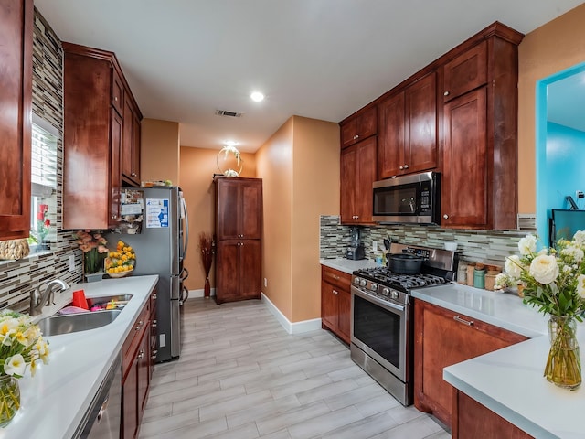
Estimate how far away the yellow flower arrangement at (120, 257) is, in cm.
244.2
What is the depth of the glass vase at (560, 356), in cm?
91.8
